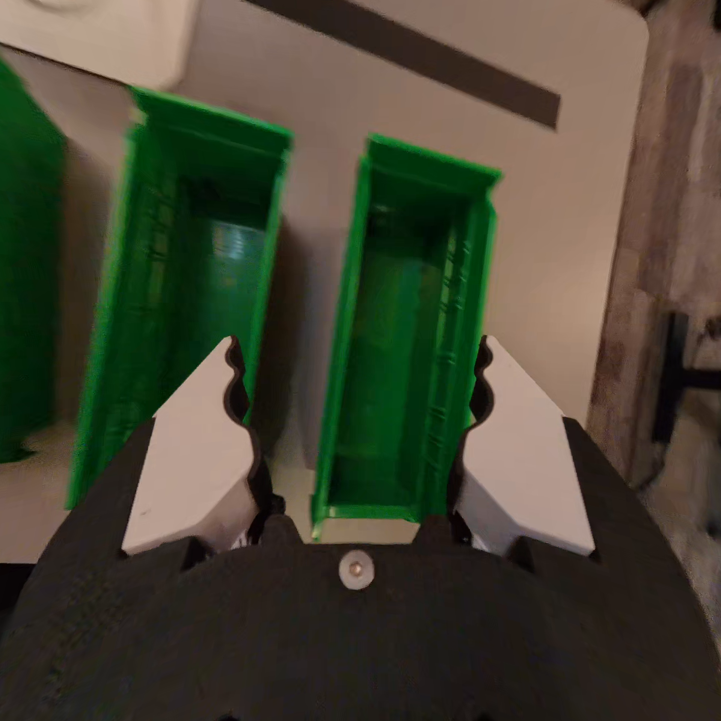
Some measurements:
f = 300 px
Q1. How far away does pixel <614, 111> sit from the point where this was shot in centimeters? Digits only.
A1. 40

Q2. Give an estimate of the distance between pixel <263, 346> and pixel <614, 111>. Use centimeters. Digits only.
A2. 55

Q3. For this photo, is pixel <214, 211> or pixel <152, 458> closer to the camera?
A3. pixel <152, 458>

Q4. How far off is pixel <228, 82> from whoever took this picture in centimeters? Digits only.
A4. 30

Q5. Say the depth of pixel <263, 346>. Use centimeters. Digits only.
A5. 32

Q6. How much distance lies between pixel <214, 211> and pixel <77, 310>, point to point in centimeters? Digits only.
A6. 16

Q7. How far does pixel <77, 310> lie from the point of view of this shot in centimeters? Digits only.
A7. 28

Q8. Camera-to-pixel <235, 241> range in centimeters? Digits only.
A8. 31

